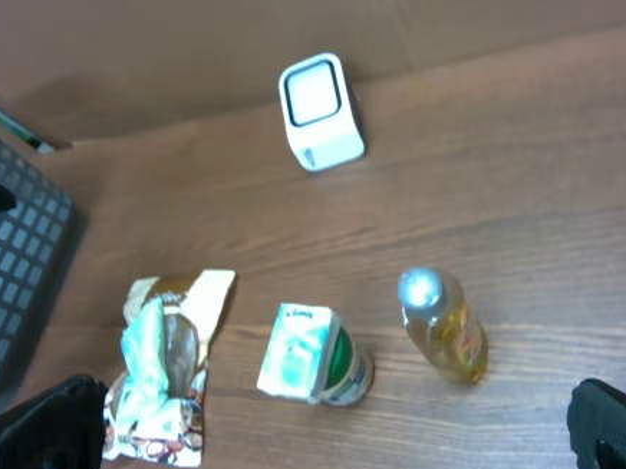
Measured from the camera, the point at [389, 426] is 427 mm away.
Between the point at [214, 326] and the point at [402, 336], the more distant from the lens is the point at [214, 326].
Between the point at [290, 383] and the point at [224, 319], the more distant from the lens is the point at [224, 319].
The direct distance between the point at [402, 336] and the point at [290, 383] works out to 142 mm.
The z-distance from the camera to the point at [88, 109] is 890 mm.
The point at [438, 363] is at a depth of 361 mm.
